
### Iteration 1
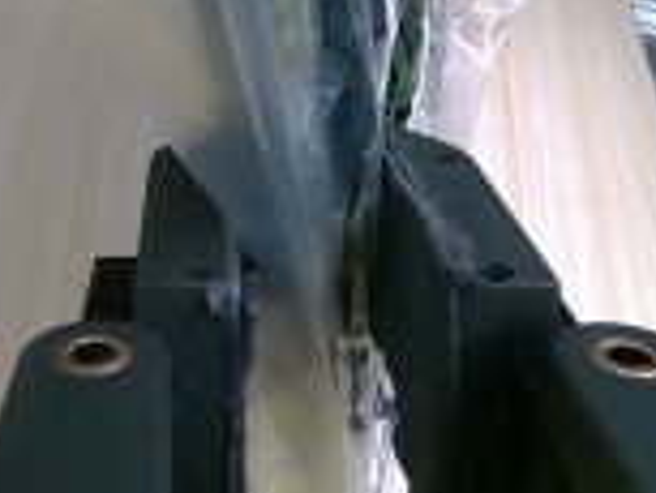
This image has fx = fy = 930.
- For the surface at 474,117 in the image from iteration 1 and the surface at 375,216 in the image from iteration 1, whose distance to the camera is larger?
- The surface at 474,117 in the image from iteration 1
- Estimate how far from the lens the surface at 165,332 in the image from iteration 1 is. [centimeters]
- 7.9 centimetres

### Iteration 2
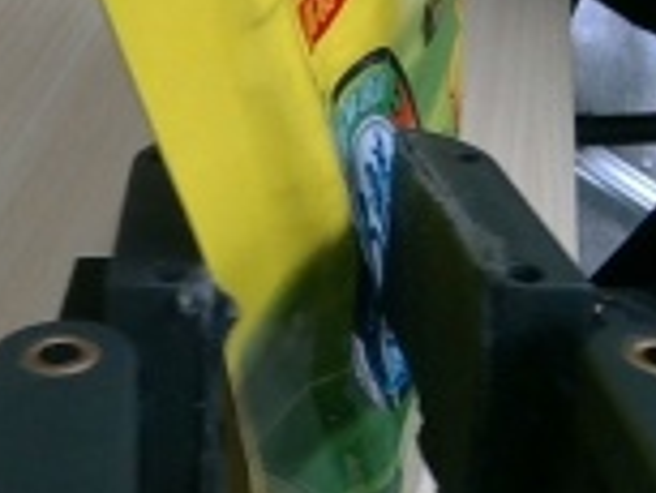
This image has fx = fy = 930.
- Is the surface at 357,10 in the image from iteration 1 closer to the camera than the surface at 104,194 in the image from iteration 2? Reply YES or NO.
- YES
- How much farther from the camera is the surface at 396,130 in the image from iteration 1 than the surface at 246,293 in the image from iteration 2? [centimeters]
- 2.5 centimetres
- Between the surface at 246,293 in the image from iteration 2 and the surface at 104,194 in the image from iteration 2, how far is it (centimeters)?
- 10.2 centimetres
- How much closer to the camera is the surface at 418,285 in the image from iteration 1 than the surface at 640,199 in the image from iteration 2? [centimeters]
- 146.9 centimetres
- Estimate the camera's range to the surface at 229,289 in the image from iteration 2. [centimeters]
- 8.5 centimetres
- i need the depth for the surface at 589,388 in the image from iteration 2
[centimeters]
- 7.4 centimetres
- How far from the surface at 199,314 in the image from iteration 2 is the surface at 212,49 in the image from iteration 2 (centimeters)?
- 2.3 centimetres
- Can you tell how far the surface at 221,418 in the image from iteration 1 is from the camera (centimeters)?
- 8.2 centimetres
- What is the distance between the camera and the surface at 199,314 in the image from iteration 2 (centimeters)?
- 8.1 centimetres
